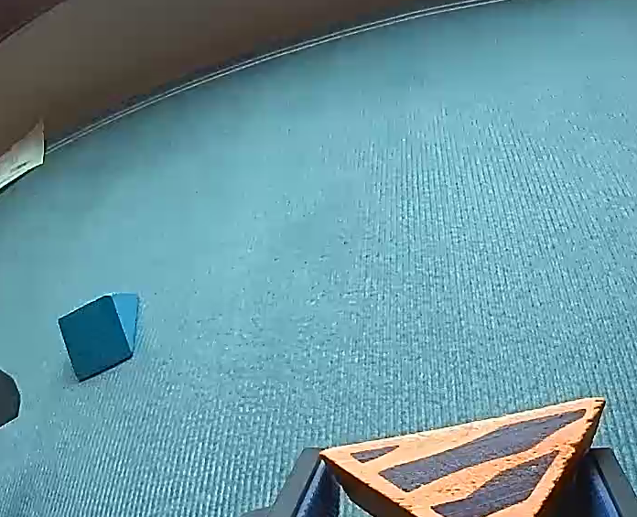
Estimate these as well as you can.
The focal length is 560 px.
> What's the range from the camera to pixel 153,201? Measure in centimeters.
30.9 cm
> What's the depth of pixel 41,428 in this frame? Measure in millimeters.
206 mm
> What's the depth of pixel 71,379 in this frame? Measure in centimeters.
22.2 cm
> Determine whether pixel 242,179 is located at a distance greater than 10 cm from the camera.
yes
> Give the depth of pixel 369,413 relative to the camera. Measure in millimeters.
154 mm
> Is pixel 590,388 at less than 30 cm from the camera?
yes
